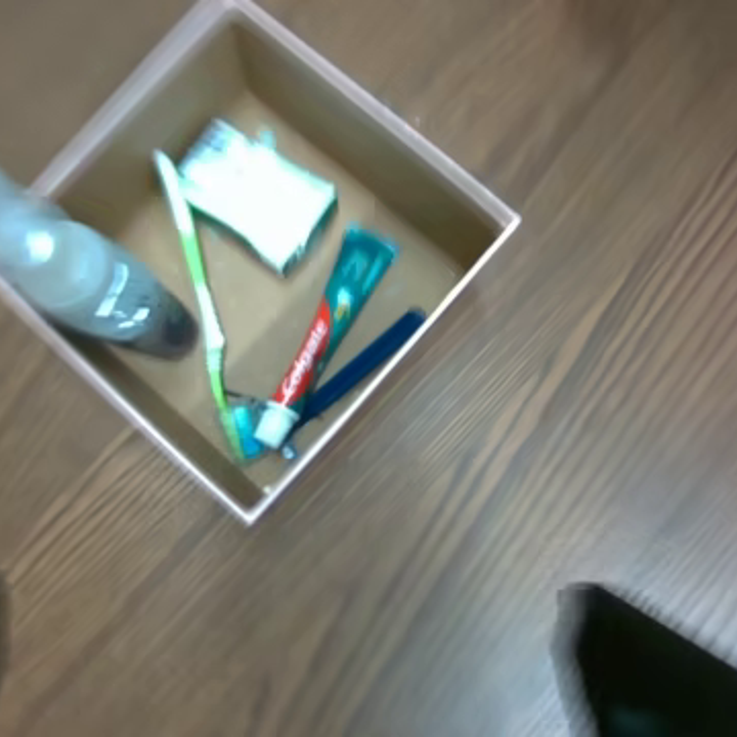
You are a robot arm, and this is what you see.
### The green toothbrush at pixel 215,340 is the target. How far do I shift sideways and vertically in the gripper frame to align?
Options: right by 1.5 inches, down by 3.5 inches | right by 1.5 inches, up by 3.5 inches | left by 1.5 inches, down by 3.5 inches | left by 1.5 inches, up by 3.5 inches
left by 1.5 inches, down by 3.5 inches

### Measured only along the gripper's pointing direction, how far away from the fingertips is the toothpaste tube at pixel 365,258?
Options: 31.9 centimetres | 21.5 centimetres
31.9 centimetres

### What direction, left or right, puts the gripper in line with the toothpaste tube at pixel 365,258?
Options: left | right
right

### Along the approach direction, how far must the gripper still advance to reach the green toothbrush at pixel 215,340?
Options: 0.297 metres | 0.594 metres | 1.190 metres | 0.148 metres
0.297 metres

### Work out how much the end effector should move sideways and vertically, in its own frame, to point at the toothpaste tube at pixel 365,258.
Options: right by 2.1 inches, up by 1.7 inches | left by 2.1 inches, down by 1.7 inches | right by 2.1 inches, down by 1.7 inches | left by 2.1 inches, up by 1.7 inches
right by 2.1 inches, down by 1.7 inches

